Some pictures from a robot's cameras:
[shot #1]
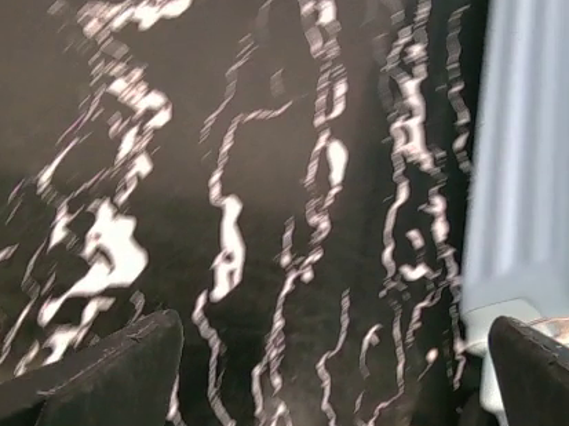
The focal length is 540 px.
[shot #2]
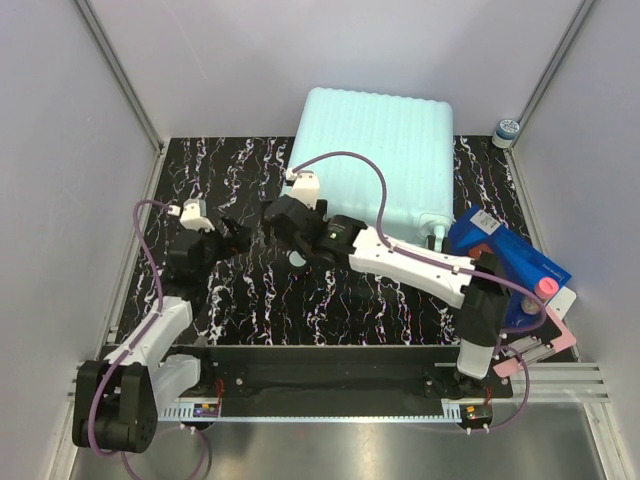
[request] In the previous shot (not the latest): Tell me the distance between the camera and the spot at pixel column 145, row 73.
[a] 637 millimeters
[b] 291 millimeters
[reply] [b]
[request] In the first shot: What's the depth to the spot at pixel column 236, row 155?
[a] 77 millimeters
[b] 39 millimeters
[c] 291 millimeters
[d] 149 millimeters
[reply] [c]
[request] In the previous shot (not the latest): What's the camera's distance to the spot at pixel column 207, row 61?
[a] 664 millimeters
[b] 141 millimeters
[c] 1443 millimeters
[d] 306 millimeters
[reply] [d]
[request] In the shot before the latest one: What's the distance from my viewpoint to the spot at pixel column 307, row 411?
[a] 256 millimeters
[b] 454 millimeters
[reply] [a]
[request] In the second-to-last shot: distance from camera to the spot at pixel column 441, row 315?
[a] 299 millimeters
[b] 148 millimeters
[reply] [a]
